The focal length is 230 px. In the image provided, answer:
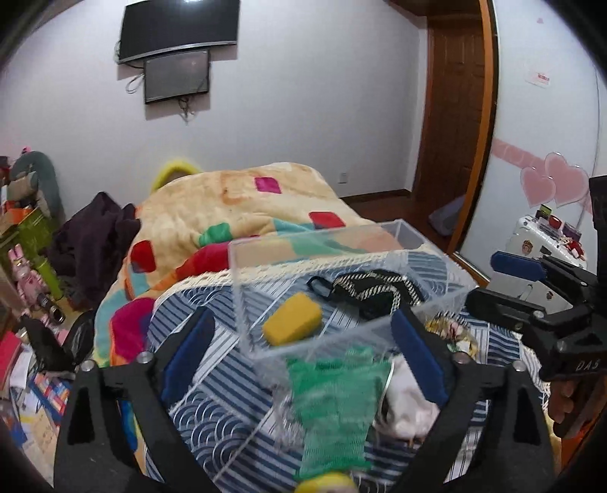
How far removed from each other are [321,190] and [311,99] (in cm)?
99.8

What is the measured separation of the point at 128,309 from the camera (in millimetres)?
371

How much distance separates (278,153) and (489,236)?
1.461 meters

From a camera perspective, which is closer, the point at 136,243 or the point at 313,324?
the point at 313,324

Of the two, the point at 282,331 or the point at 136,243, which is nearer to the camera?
the point at 282,331

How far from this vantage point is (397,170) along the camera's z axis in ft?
7.002

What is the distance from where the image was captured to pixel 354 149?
1783 mm

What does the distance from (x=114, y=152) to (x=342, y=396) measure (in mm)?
1596

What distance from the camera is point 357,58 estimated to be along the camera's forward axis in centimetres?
132.9

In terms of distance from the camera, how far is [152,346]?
21.7cm

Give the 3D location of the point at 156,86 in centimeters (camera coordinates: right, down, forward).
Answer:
(-81.3, -87.7, 86.7)

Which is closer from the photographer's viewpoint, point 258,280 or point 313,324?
point 313,324

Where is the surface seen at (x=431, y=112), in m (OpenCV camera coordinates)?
(1.183, -1.230, 1.669)

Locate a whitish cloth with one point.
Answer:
(406,410)

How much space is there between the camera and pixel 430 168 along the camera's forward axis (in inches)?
74.73

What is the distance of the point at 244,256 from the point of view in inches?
11.52

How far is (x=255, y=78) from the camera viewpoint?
3.828 ft

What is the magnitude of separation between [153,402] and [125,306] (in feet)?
1.570
